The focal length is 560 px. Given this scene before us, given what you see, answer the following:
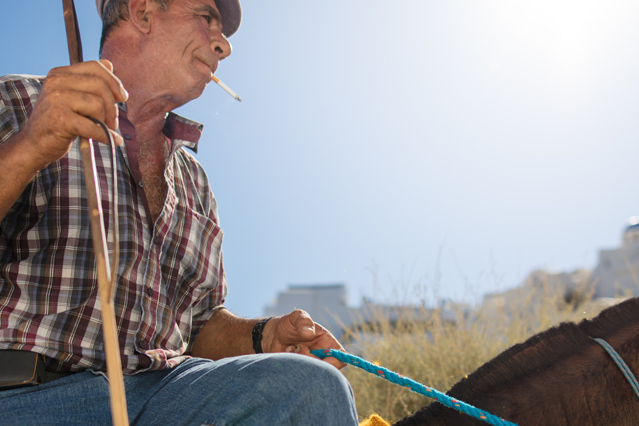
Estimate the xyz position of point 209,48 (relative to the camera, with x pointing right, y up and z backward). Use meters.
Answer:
(-0.35, 0.51, -1.91)

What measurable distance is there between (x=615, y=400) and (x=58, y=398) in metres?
1.53

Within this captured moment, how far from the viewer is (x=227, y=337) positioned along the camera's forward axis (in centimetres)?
203

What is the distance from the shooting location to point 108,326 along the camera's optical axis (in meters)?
0.88

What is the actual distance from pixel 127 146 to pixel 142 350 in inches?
22.2

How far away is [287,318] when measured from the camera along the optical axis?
197 centimetres

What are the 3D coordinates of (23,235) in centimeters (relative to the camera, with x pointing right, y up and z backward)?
(-76, -7, -147)

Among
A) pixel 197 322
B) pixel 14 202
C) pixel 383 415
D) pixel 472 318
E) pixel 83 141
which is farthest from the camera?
pixel 472 318

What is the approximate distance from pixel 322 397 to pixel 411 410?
3.56m

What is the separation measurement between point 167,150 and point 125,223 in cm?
33

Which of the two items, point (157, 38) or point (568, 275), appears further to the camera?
point (568, 275)

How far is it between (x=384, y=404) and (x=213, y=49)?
142 inches

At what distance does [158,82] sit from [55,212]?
55 cm

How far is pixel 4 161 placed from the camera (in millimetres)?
1205

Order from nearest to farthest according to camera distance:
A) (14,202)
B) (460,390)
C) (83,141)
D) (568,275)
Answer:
(83,141) < (14,202) < (460,390) < (568,275)

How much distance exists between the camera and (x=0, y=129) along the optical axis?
145 cm

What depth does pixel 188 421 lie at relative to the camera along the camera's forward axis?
1194mm

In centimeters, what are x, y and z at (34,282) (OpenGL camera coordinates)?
(-73, -19, -144)

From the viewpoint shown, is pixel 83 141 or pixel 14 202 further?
pixel 14 202

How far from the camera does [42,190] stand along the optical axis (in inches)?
59.1

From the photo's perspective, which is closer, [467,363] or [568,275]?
[467,363]

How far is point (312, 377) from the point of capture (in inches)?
44.6

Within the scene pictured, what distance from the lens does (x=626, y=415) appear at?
5.13 ft
